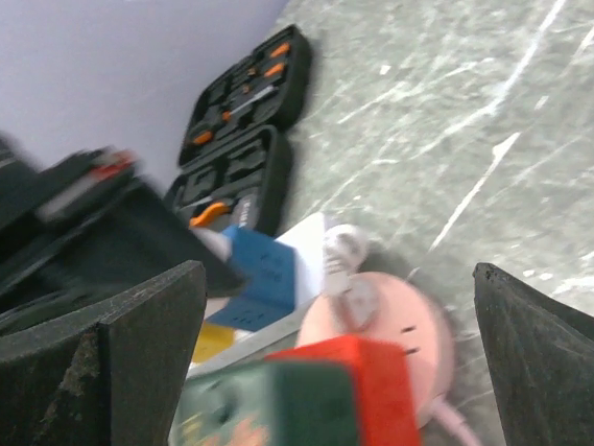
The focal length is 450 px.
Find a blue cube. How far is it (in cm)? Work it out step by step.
Pixel: (263, 258)
Endpoints: (248, 330), (265, 235)
Size in pixels = sqrt((265 - 248)^2 + (330 - 235)^2) = 97 px
Actual size: about 7.6 cm
Distance = focal length * actual size / size in pixels = 450 * 7.6 / 97 = 35.3 cm
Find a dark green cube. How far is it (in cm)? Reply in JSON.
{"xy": [265, 413], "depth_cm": 15.9}
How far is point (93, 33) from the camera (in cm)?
61.6
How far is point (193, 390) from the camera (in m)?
0.175
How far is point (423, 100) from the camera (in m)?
0.385
